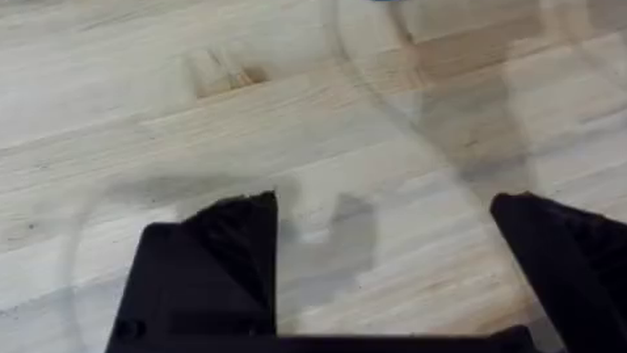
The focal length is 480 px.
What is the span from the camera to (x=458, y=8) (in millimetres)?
534

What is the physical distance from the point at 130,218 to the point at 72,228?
5.2 cm

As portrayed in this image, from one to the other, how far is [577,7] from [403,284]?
0.377 metres

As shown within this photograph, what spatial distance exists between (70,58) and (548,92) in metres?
0.506

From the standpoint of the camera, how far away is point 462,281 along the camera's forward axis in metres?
0.515

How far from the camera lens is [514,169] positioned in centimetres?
53.7

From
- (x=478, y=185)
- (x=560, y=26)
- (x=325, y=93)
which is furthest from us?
(x=560, y=26)

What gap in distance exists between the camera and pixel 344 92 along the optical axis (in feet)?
1.630

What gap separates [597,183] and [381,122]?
0.855ft

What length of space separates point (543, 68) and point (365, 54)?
209 mm

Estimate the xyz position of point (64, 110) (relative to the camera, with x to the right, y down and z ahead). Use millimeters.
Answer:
(-233, -61, 431)

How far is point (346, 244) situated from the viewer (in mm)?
488

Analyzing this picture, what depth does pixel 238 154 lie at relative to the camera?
1.533 ft

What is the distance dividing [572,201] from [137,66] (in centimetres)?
48.6

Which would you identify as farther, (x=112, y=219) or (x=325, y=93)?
(x=325, y=93)

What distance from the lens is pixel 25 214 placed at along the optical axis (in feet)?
1.371

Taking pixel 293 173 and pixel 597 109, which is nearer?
pixel 293 173

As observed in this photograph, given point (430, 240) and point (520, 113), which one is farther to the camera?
point (520, 113)

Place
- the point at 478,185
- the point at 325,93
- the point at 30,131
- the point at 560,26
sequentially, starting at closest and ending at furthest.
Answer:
the point at 30,131 < the point at 325,93 < the point at 478,185 < the point at 560,26

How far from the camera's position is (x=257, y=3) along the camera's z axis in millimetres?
481

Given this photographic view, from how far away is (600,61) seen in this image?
0.572 metres

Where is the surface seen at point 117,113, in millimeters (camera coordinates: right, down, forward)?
(-187, -60, 442)

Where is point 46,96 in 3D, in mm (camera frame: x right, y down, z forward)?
(-250, -75, 428)
